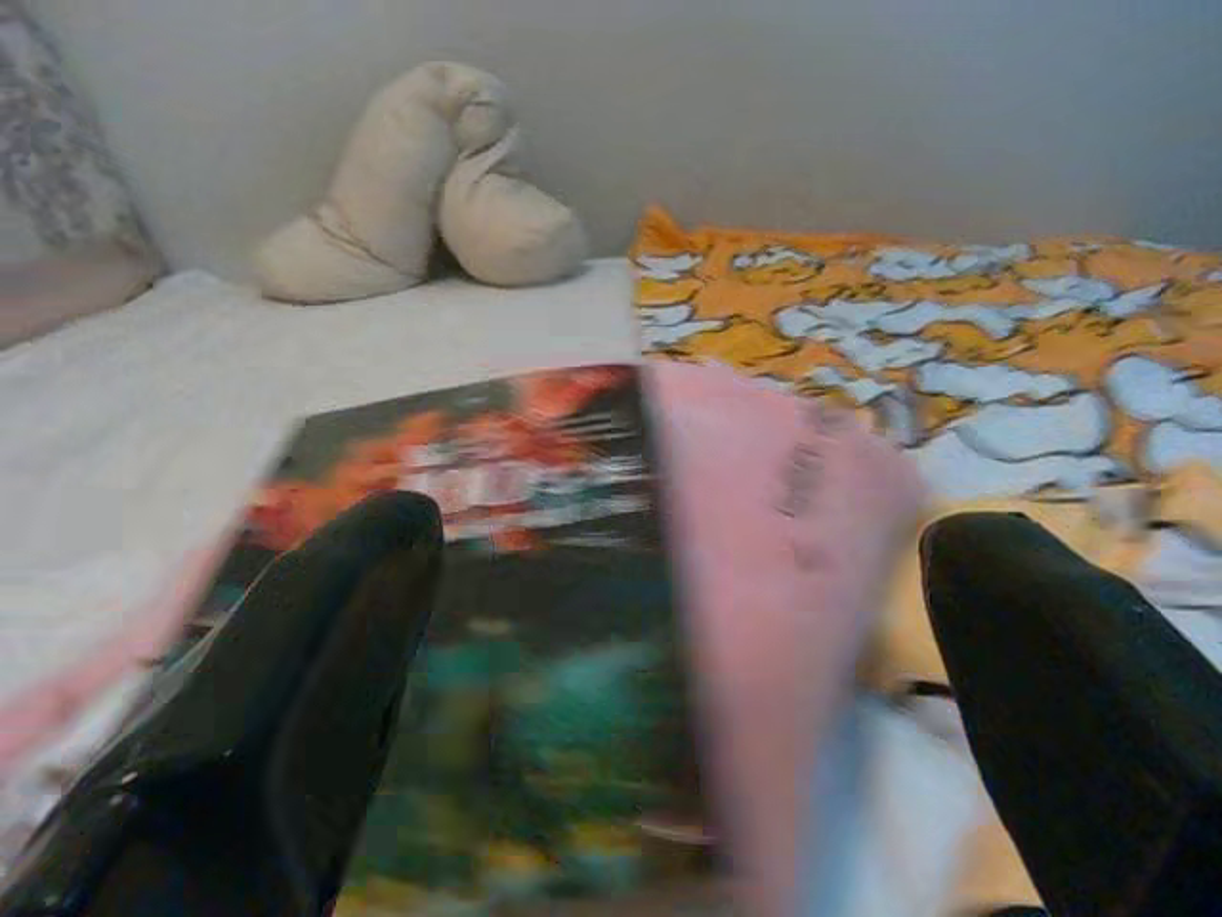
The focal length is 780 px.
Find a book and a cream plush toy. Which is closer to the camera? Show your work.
Book: pixel (541, 784), depth ~ 16.6 cm
Cream plush toy: pixel (430, 153), depth ~ 105.4 cm
Depths: 16.6 < 105.4
Closer to the camera: book
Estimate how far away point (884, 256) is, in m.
1.122
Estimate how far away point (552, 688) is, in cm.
18.6
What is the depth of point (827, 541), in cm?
27.8
